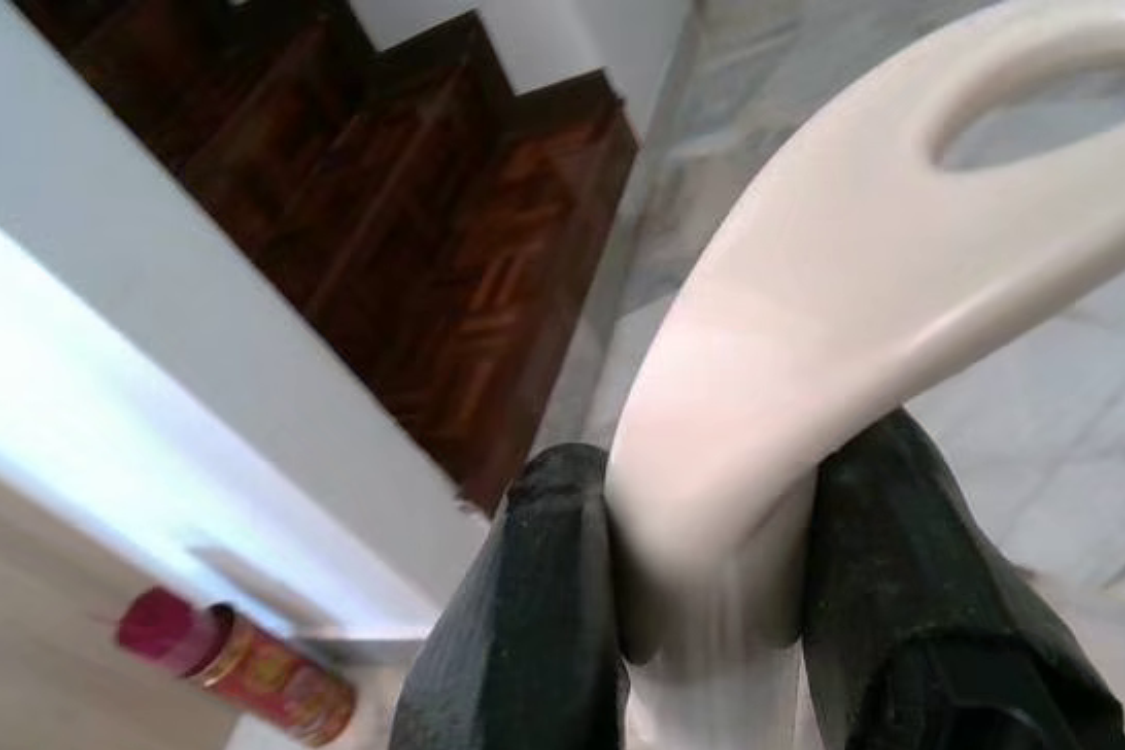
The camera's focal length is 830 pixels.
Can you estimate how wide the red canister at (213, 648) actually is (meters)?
0.085m
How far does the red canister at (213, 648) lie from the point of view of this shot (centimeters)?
94.9cm
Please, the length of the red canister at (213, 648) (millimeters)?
307mm
